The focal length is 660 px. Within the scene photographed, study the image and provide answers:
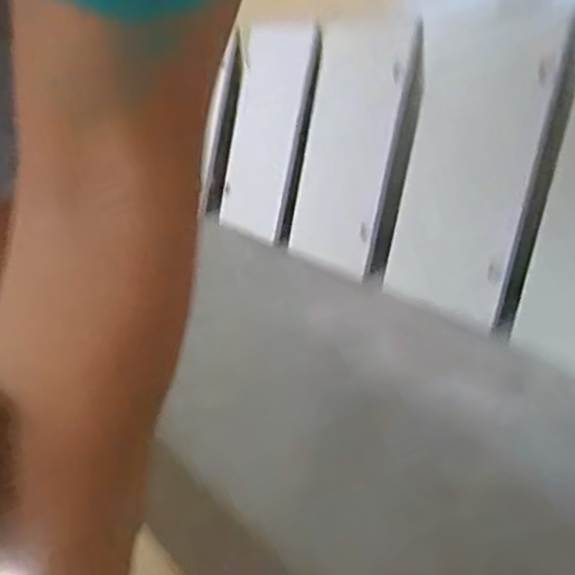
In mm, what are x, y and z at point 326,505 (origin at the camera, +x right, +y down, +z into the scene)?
(50, 280, 850)

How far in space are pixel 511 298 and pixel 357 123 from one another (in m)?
0.549

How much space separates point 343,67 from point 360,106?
0.349 feet

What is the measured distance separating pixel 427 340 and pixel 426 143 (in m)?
0.408

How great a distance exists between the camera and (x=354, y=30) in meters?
1.483

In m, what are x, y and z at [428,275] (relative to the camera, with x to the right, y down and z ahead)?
(0.282, -0.025, 1.330)

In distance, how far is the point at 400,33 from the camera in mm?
1407

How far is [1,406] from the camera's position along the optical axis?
291mm

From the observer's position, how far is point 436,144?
1.346 metres

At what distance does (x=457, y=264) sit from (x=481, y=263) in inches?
2.13

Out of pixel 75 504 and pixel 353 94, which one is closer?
pixel 75 504

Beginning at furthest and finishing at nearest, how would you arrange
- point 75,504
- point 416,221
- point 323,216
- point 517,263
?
point 323,216, point 416,221, point 517,263, point 75,504

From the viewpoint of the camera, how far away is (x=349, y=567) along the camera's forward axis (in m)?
0.822

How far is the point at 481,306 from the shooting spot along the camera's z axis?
1218 millimetres

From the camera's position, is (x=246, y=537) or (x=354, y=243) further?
(x=354, y=243)

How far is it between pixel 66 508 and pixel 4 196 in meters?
0.174

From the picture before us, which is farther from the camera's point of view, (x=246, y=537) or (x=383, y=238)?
(x=383, y=238)

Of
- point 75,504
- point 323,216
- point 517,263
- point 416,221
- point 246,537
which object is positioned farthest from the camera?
point 323,216

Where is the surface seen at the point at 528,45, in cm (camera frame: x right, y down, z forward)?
(42.6, -42.8, 117.2)

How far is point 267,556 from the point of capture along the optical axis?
86.5 centimetres

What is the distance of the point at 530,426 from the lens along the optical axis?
106.5 cm

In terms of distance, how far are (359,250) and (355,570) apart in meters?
0.766

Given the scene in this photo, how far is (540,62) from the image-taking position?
1148mm
